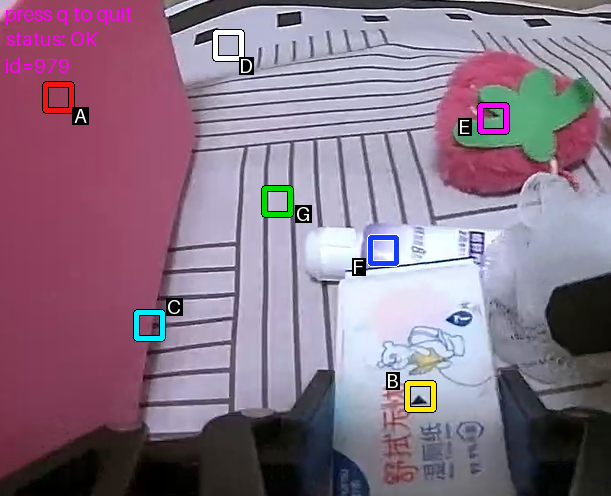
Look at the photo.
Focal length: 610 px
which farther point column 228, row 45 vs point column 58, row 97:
point column 228, row 45
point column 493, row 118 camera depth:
20.2 cm
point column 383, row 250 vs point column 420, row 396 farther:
point column 383, row 250
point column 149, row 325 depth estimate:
19.1 cm
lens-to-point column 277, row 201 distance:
23.6 cm
